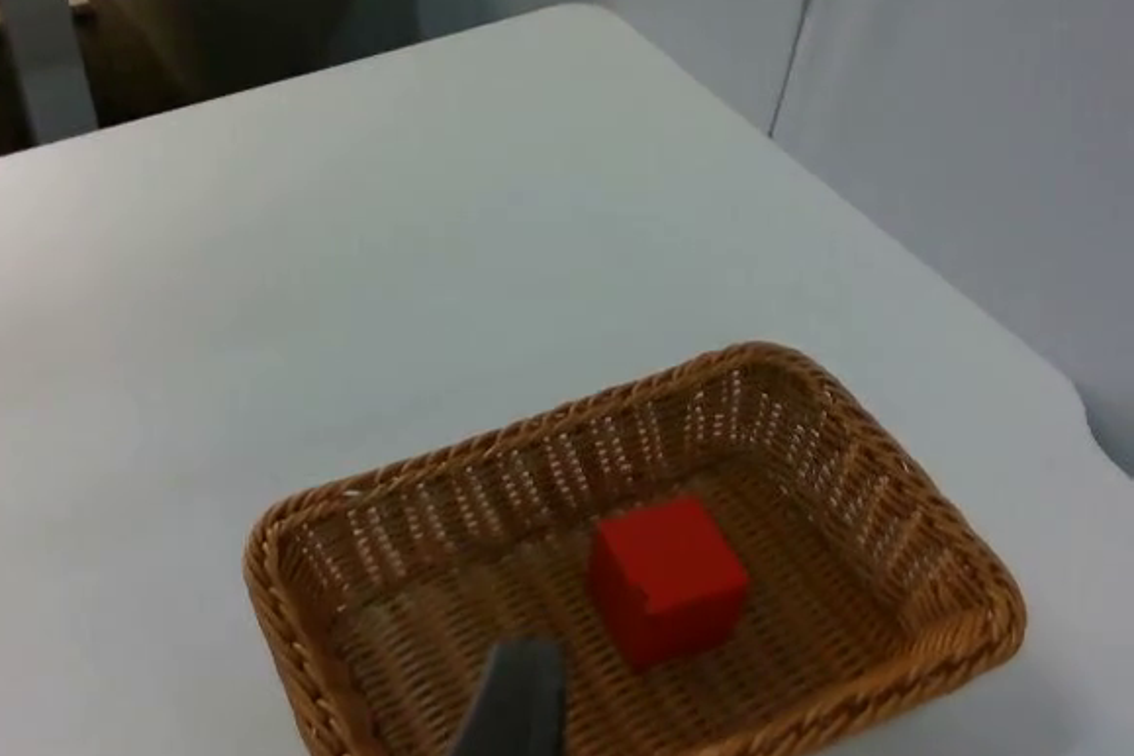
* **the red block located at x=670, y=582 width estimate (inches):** 2.6
